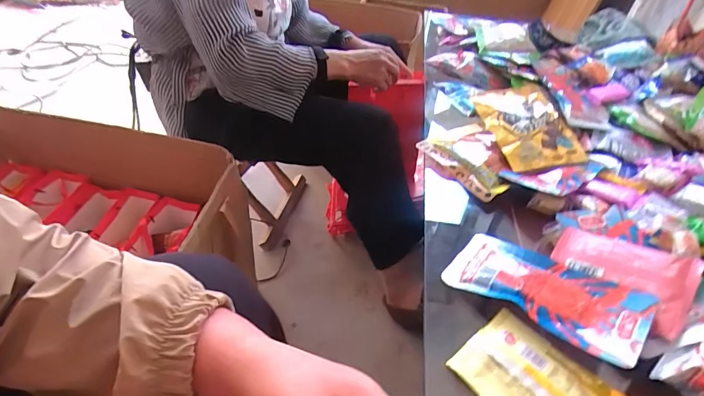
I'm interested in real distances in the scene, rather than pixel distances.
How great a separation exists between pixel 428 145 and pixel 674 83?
65.8 centimetres

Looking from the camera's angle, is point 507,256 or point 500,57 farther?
point 500,57

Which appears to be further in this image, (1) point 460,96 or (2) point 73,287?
(1) point 460,96

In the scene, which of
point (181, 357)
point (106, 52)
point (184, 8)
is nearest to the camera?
point (181, 357)

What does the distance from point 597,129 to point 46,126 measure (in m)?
1.042

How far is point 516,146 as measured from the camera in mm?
627

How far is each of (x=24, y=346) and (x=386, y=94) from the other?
81.3 centimetres

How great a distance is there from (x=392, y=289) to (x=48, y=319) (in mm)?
682

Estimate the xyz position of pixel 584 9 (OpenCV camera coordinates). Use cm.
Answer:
(90.4, -73.4, 154.8)

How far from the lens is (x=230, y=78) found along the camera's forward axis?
2.472 feet

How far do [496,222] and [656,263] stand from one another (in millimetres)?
194

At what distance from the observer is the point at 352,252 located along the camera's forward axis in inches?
44.10

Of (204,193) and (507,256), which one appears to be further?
(204,193)

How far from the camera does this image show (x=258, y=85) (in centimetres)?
75.0

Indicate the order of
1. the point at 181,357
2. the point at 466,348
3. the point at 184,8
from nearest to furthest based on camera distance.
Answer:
the point at 181,357
the point at 466,348
the point at 184,8

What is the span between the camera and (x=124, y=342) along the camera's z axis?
0.261 m

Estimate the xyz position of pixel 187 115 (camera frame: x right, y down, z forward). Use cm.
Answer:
(-37.8, -19.0, 91.6)

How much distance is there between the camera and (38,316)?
0.920ft

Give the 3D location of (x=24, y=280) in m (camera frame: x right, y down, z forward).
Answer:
(-0.240, 0.060, 0.291)

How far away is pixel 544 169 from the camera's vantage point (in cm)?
61.0

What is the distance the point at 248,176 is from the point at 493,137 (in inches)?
29.07

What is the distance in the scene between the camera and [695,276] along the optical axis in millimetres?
421

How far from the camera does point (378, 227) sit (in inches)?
45.49
